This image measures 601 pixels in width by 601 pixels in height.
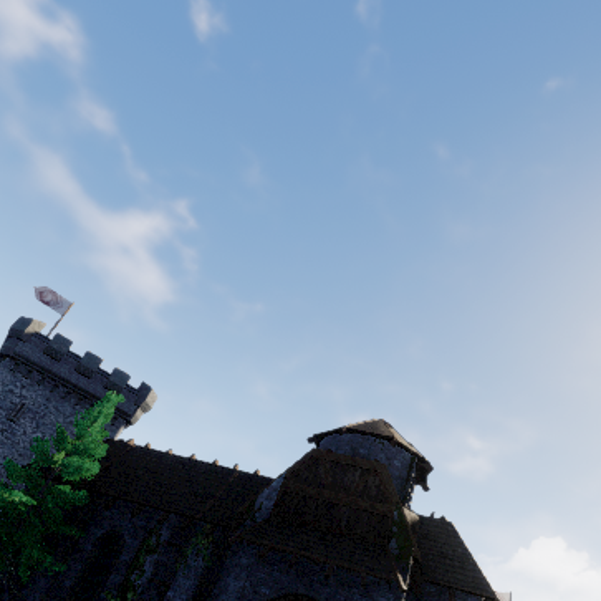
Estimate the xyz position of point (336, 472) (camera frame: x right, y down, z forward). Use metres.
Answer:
(1.50, 6.98, 20.25)

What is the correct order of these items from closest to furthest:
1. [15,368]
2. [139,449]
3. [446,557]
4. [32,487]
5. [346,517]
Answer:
1. [346,517]
2. [446,557]
3. [32,487]
4. [139,449]
5. [15,368]

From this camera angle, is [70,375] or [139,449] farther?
[70,375]

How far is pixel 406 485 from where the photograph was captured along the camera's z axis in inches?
929

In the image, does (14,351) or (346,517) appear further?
(14,351)

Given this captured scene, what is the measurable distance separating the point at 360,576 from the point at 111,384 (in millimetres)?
31341

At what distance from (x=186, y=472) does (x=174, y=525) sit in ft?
10.1

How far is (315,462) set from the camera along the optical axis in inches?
814

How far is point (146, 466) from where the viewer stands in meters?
26.0

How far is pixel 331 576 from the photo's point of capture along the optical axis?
17593mm

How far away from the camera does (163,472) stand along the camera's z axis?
25513 mm

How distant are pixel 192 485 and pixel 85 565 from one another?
206 inches

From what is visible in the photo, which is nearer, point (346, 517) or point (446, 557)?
point (346, 517)

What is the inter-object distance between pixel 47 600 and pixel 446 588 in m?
16.1

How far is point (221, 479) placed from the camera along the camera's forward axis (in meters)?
25.1

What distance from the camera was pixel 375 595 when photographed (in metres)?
16.9

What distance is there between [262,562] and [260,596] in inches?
45.2

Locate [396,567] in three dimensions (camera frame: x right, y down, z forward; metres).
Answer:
(3.29, 9.18, 16.96)

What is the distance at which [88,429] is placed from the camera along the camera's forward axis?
78.3 feet

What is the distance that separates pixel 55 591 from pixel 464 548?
1693 centimetres

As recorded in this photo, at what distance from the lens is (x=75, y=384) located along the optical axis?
42.6 m

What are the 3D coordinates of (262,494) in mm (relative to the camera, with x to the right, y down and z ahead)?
(-1386, 7674, 20051)

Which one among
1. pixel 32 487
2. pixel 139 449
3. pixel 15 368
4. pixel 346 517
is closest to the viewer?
pixel 346 517
